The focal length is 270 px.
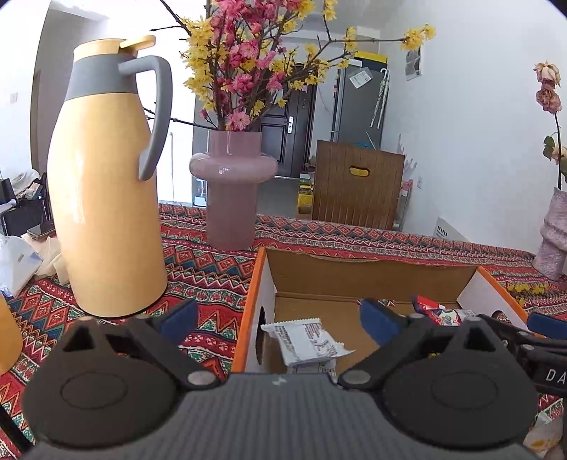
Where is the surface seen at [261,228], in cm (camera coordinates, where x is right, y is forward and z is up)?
(-3.8, 54.3, 1.6)

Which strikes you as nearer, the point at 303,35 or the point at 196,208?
the point at 196,208

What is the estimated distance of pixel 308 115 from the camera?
430.7 cm

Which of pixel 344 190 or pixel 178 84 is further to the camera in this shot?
pixel 178 84

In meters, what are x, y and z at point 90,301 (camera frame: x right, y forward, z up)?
(-0.222, 0.246, -0.077)

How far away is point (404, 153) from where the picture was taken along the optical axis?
6.707 ft

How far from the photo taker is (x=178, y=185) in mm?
2731

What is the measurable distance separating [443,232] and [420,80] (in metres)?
1.273

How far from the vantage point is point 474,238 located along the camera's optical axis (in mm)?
1036

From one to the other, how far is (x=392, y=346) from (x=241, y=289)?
0.295 metres

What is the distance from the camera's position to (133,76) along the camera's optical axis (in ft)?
0.687

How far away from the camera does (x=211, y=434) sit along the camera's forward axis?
40 mm

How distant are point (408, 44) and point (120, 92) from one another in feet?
1.155

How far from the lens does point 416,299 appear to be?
0.283 meters

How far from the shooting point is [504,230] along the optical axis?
817 millimetres

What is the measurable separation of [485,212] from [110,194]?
135.3cm

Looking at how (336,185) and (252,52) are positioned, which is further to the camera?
(336,185)
